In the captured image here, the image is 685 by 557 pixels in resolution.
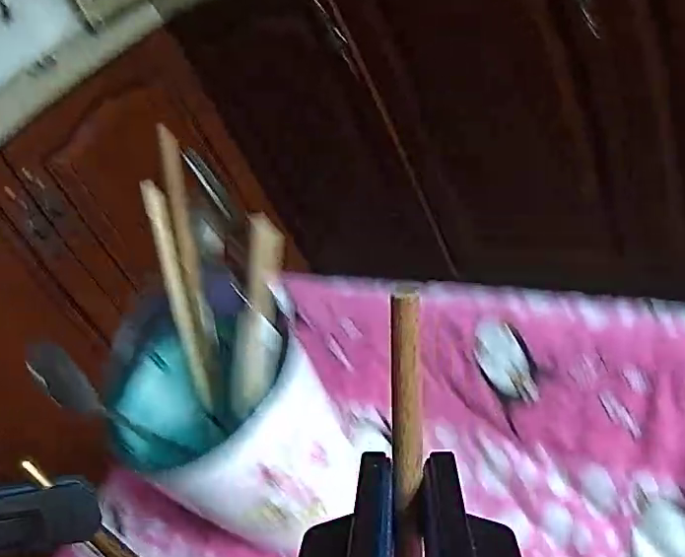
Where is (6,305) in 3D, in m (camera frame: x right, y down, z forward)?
(-0.565, 0.036, 0.910)

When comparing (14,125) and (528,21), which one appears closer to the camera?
(528,21)

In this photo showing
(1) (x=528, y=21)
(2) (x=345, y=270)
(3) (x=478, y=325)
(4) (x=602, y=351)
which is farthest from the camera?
(2) (x=345, y=270)

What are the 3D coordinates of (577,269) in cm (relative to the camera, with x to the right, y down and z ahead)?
(42.0, -1.9, 103.8)

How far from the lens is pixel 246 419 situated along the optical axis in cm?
28.9

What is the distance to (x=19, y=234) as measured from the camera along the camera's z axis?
925mm

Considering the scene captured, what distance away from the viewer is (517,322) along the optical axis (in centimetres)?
32.8

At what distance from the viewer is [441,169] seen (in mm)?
1038

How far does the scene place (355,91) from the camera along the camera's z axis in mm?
1007

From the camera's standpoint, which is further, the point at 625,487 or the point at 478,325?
the point at 478,325

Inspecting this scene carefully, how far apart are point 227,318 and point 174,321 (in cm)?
3.4

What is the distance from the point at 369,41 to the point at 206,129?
1.425 feet

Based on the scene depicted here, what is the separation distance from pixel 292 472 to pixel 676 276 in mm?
863

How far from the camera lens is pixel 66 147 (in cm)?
98.2

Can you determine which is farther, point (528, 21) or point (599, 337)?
point (528, 21)

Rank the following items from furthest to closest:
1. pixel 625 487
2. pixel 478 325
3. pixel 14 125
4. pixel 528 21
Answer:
pixel 14 125, pixel 528 21, pixel 478 325, pixel 625 487

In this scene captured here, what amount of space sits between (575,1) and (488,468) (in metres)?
0.648

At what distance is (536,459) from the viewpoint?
30.2 centimetres

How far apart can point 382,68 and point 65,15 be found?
1054 mm

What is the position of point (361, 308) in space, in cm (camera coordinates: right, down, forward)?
(1.3, 2.0, 41.1)

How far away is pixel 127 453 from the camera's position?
1.000 feet

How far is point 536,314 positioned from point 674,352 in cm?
8.2

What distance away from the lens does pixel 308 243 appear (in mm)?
1401
